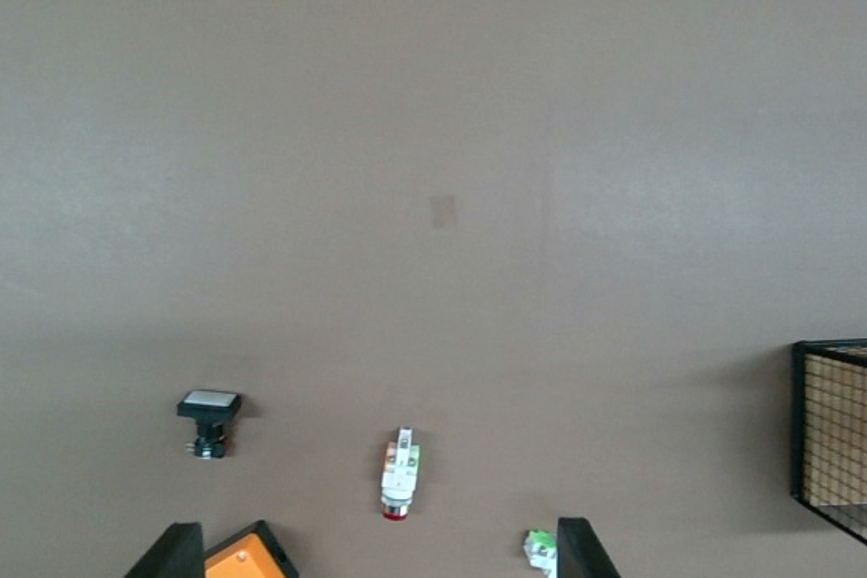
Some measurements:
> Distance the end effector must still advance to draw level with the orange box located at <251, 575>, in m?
0.339 meters
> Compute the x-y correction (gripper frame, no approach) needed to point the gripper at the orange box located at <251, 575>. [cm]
left 14.0 centimeters; down 20.2 centimeters
